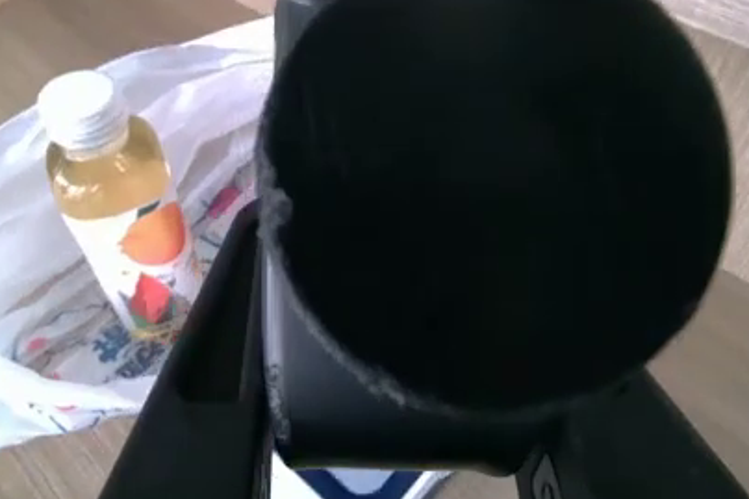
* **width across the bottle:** 5.8 cm
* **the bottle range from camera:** 30.7 cm
